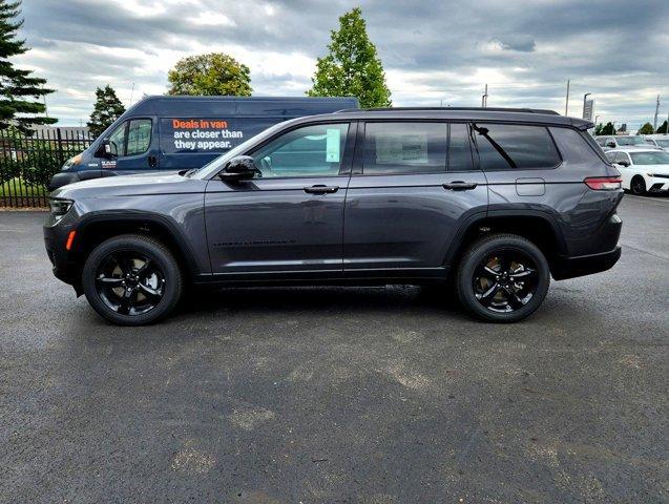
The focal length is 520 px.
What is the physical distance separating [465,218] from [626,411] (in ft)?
6.35

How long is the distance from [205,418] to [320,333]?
5.04 ft

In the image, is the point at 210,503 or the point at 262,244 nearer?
the point at 210,503

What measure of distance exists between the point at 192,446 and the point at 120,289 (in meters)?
2.30

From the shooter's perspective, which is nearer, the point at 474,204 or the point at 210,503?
the point at 210,503

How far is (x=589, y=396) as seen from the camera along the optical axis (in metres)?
3.25

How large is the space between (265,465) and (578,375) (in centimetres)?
224

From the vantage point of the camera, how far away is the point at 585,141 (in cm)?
460

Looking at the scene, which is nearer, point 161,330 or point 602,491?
point 602,491

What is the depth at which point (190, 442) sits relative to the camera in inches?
108

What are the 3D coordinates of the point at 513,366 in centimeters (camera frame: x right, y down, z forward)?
(126, 81, 370)

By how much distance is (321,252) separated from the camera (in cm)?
449

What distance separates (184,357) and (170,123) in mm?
7644

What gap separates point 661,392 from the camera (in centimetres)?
330

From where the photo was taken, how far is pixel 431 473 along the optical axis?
2.48m

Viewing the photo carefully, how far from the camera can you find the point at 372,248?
450 centimetres

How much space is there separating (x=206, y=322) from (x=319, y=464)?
7.79 ft

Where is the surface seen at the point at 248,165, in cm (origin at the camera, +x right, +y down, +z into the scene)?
(-70, -70, 426)

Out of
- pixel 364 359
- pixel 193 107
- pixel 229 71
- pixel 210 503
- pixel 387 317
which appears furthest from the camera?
pixel 229 71

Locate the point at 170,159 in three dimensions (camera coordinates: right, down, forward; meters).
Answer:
(-3.28, -1.86, 10.51)

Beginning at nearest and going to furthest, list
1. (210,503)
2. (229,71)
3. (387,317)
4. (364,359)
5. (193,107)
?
(210,503), (364,359), (387,317), (193,107), (229,71)

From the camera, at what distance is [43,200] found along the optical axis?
46.4 ft

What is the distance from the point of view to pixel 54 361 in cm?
379
